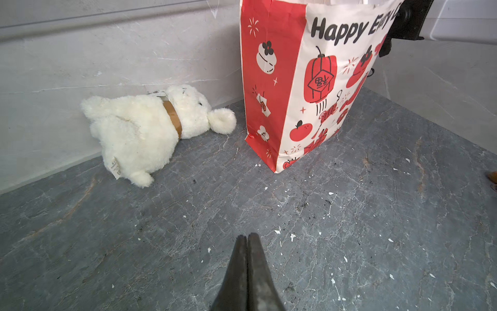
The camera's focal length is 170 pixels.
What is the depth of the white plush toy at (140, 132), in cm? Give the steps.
Real size ≈ 21.3 cm
Edge pixels: (102, 149), (208, 103)
Apparent size = √((208 - 102)² + (149 - 103)²) = 116 px
Distance from the camera = focal length · real size / apparent size = 170 · 21.3 / 116 = 31.2 cm
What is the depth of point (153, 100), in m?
0.340
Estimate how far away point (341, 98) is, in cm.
29.1
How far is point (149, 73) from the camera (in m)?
0.377
